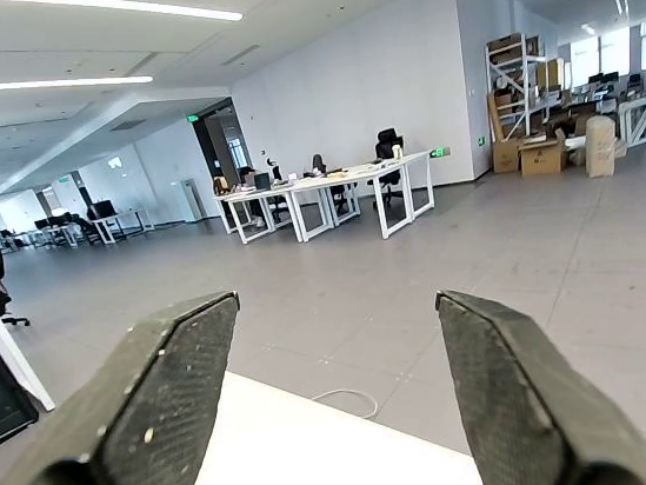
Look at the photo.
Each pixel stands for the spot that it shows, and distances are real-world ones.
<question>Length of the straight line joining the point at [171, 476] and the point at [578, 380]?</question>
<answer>The Euclidean distance from the point at [171, 476] to the point at [578, 380] measures 7.3 centimeters.</answer>
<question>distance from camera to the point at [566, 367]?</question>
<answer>The point at [566, 367] has a depth from the camera of 5.6 centimeters.</answer>
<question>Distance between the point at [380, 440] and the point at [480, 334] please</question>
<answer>The vector from the point at [380, 440] to the point at [480, 334] has a length of 42.1 centimeters.</answer>
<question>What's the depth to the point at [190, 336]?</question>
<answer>Along the camera's viewing axis, the point at [190, 336] is 7.4 centimeters out.</answer>
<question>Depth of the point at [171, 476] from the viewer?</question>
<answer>Measured from the camera, the point at [171, 476] is 6.4 centimeters away.</answer>
